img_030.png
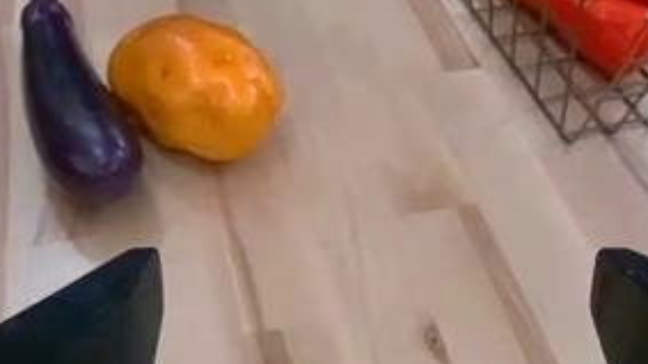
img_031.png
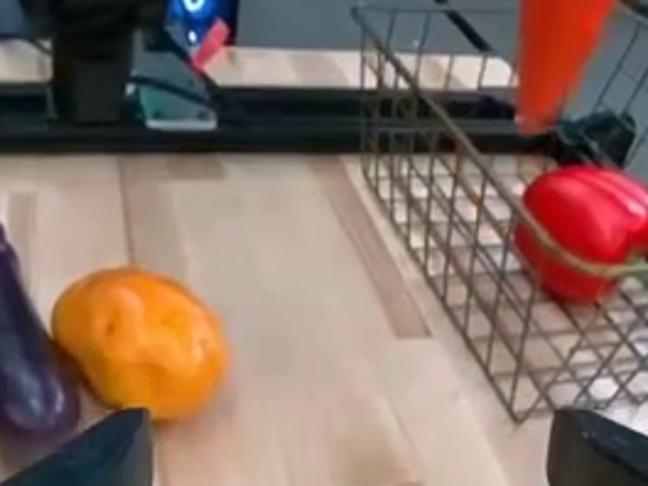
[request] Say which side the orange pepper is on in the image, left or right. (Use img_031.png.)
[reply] left
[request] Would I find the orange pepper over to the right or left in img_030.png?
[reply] right
